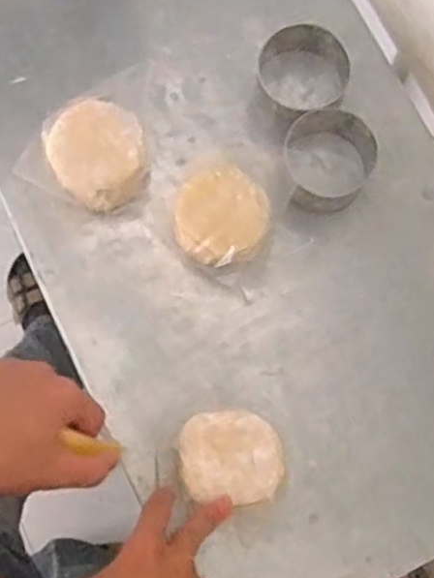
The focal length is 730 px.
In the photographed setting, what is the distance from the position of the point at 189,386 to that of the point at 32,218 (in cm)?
20.5

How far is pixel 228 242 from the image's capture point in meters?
0.606

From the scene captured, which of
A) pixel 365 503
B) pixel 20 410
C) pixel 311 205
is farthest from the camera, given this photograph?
pixel 311 205

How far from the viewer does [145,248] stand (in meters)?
0.649

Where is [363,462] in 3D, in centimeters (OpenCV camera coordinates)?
(12.3, 14.5, 60.9)

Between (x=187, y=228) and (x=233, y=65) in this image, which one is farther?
(x=233, y=65)

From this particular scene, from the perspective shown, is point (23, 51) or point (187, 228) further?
point (23, 51)

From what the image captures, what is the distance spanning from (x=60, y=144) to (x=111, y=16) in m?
0.173

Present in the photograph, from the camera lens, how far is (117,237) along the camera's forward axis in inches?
25.85

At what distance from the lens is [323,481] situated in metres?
0.606

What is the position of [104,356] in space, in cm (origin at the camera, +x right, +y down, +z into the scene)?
(-9.7, 5.8, 62.5)

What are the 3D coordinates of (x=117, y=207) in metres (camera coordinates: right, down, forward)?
(-0.089, -0.073, 0.652)

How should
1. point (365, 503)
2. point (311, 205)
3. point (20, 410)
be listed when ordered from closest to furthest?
point (20, 410), point (365, 503), point (311, 205)

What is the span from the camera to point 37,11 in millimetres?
701

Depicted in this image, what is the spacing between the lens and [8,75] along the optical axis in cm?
68.1

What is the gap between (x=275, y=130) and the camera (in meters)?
0.682

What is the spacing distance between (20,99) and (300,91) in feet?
0.864

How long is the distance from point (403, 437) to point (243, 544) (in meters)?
0.161

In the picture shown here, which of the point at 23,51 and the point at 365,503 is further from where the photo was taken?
the point at 23,51

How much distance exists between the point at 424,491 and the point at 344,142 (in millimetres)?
311

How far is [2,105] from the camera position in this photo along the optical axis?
2.215 feet

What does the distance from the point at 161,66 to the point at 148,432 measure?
344mm

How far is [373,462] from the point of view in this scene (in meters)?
0.609
